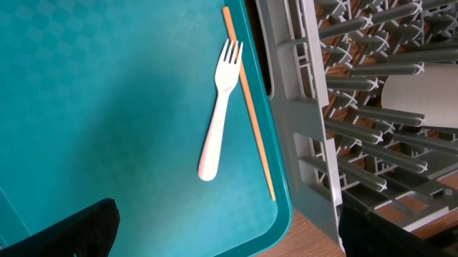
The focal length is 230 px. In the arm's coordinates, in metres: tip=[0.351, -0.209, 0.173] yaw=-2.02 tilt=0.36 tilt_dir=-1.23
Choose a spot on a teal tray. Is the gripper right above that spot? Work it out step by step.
Teal tray: pixel (109, 61)
Where the gripper would land: (188, 128)
Error right in the picture ≈ -0.076 m
Error up in the picture ≈ 0.071 m
Picture right, in the arm's axes = (cos(yaw), sin(yaw)) = (cos(-2.02), sin(-2.02)) = (-0.434, -0.901)
Picture up, in the arm's axes = (-sin(yaw), cos(yaw)) = (0.901, -0.434)
Move = error right × picture right + error up × picture up = -0.076 × (-0.434, -0.901) + 0.071 × (0.901, -0.434) = (0.097, 0.038) m
Target = tip + move = (0.351, -0.209) + (0.097, 0.038) = (0.448, -0.171) m
Distance to move = √(0.097² + 0.038²) = 0.104 m
Lined up (within 0.02 m)? 0.104 ≥ 0.02, so no
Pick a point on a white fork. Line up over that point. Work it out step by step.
White fork: pixel (227, 68)
Where the gripper would land: (188, 128)
Error right in the picture ≈ 0.043 m
Error up in the picture ≈ 0.065 m
Picture right, in the arm's axes = (cos(yaw), sin(yaw)) = (cos(-2.02), sin(-2.02)) = (-0.434, -0.901)
Picture up, in the arm's axes = (-sin(yaw), cos(yaw)) = (0.901, -0.434)
Move = error right × picture right + error up × picture up = 0.043 × (-0.434, -0.901) + 0.065 × (0.901, -0.434) = (0.040, -0.067) m
Target = tip + move = (0.351, -0.209) + (0.040, -0.067) = (0.391, -0.276) m
Distance to move = √(0.040² + (-0.067)²) = 0.078 m
Lined up before the move (within 0.02 m)? 0.078 ≥ 0.02, so no
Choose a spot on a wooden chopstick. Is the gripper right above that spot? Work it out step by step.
Wooden chopstick: pixel (226, 13)
Where the gripper would land: (188, 128)
Error right in the picture ≈ 0.041 m
Error up in the picture ≈ 0.122 m
Picture right, in the arm's axes = (cos(yaw), sin(yaw)) = (cos(-2.02), sin(-2.02)) = (-0.434, -0.901)
Picture up, in the arm's axes = (-sin(yaw), cos(yaw)) = (0.901, -0.434)
Move = error right × picture right + error up × picture up = 0.041 × (-0.434, -0.901) + 0.122 × (0.901, -0.434) = (0.092, -0.090) m
Target = tip + move = (0.351, -0.209) + (0.092, -0.090) = (0.443, -0.299) m
Distance to move = √(0.092² + (-0.090)²) = 0.129 m
Lined up (within 0.02 m)? 0.129 ≥ 0.02, so no
